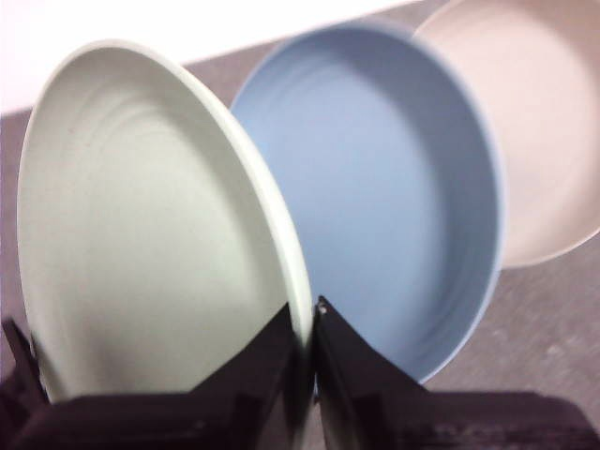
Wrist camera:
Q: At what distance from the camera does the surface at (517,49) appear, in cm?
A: I'd estimate 32.3 centimeters.
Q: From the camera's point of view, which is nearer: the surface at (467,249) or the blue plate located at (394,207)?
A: The surface at (467,249) is closer.
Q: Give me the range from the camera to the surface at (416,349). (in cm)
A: It's roughly 22.0 centimeters from the lens.
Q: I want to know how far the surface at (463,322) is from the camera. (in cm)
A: 20.0 centimeters, roughly.
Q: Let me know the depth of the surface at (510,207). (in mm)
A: Roughly 322 millimeters from the viewpoint.
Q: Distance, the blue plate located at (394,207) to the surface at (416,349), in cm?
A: I get 7.6 centimeters.
